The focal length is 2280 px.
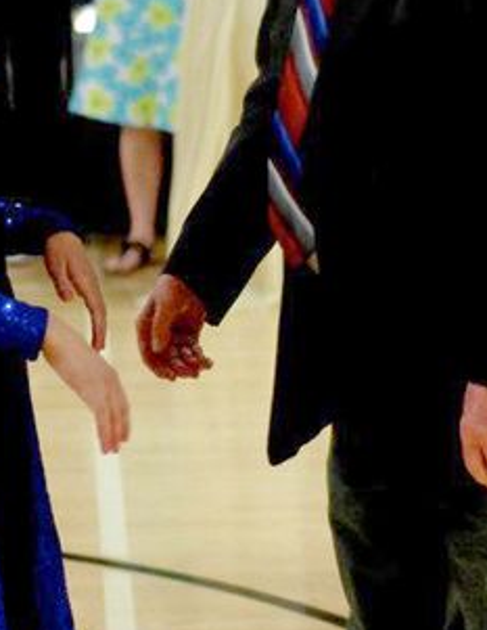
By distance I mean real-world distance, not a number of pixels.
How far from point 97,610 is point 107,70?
342 cm

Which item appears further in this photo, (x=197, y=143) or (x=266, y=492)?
(x=197, y=143)

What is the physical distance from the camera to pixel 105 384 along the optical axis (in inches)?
96.4

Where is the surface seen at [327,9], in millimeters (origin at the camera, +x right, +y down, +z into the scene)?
(92, -335, 2492)

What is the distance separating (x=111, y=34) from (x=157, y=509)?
9.34 feet

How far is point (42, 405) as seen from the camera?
580cm

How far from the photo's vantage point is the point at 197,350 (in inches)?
112

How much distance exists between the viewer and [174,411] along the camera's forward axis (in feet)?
18.9

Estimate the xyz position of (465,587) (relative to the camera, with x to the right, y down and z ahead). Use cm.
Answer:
(25, 30, 256)

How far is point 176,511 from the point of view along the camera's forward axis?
495 cm

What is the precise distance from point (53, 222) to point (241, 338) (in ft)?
12.5

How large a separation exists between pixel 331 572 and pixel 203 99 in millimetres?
2737

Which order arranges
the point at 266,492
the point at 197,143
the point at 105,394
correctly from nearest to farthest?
the point at 105,394, the point at 266,492, the point at 197,143

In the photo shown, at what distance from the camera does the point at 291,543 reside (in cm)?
474

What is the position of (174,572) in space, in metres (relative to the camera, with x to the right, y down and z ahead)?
(-0.14, 0.51, 4.55)

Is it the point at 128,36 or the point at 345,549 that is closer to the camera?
the point at 345,549

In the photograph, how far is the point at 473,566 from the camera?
2.53 metres

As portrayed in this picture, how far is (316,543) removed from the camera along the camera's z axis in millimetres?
4739

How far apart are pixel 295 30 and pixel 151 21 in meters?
4.90

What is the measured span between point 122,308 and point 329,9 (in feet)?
14.5

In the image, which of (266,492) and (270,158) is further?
(266,492)

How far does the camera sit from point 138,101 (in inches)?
293

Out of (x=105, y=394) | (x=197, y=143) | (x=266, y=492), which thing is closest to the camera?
(x=105, y=394)
